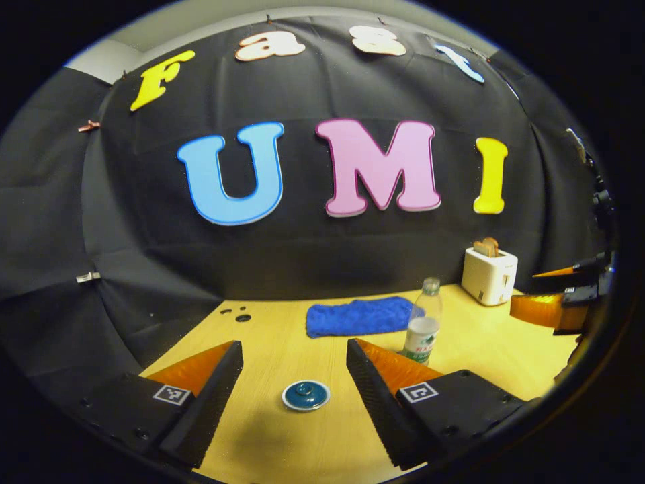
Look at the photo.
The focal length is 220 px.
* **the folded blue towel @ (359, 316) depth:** 0.564 meters.
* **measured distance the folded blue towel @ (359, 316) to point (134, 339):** 0.837 meters.
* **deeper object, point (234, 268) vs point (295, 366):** Point (234, 268).
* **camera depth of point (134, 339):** 0.504 meters.
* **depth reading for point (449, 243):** 0.629 meters.
